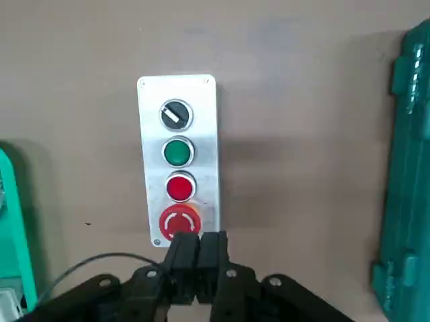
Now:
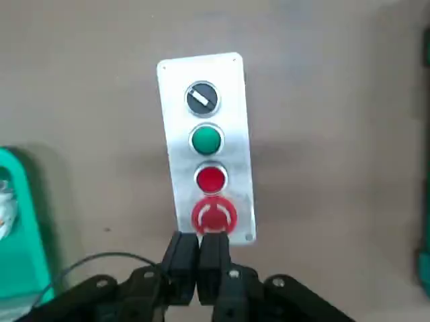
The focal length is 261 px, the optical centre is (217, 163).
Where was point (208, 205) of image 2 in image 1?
[175, 212]
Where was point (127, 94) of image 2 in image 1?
[113, 99]
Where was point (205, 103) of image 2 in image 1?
[176, 121]
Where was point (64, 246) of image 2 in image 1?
[46, 236]
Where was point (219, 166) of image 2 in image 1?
[188, 177]
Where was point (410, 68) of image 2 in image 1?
[377, 95]
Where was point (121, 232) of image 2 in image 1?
[100, 226]
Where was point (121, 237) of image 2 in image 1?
[101, 231]
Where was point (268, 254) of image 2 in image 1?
[236, 256]
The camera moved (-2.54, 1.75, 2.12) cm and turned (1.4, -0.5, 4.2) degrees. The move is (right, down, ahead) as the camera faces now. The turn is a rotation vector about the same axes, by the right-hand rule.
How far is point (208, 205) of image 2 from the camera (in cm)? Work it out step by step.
Match in image 1: (175, 212)
Lens distortion: small
Without the rotation = (175, 212) rotated by (-1.4, 0.5, -4.2) degrees = (181, 221)
Disparity in x = 181 - 208 = -27 px
Pixels from centre = 181 - 217 = -36 px
Depth = (focal length * move right - pixels from centre * move ahead) / disparity = (261 * (-2.54) - (-36) * 2.12) / (-27) = (-662.94 - (-76.32)) / (-27) = -586.62 / (-27) = 21.7 cm
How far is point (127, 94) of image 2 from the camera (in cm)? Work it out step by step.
Match in image 1: (113, 99)
Lens distortion: small
Without the rotation = (113, 99) rotated by (-1.4, 0.5, -4.2) degrees = (112, 114)
Disparity in y = 114 - 94 = 20 px
Pixels from centre = 114 - 163 = -49 px
Depth = (focal length * move down - pixels from centre * move ahead) / disparity = (261 * 1.75 - (-49) * 2.12) / 20 = (456.75 - (-103.88)) / 20 = 560.63 / 20 = 28.0 cm
